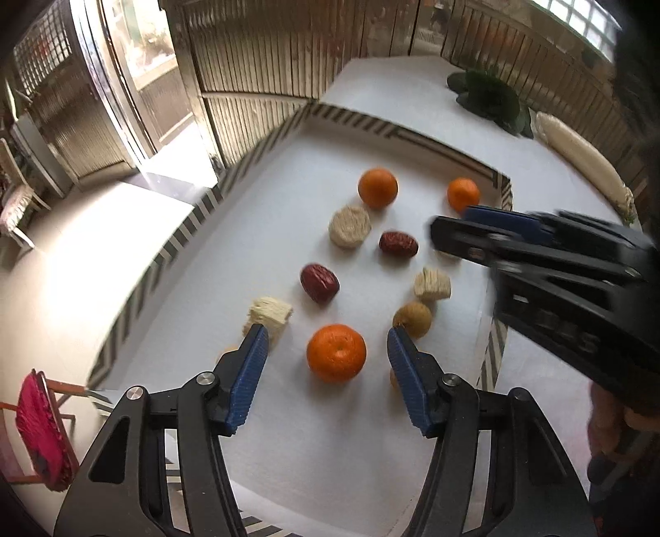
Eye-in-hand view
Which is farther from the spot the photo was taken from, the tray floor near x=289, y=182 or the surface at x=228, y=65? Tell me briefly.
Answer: The surface at x=228, y=65, I'd say.
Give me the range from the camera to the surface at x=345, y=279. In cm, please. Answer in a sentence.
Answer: I'd estimate 17.7 cm.
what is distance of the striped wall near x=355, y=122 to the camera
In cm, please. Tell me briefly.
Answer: Looks like 22.7 cm.
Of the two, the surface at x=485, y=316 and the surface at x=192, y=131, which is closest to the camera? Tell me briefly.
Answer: The surface at x=485, y=316, by the look of it.
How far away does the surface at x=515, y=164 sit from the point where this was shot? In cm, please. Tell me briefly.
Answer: 25.7 cm.
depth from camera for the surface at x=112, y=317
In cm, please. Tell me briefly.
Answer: About 90.0 cm.
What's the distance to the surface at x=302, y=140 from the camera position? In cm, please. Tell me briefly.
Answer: 24.1 cm from the camera.
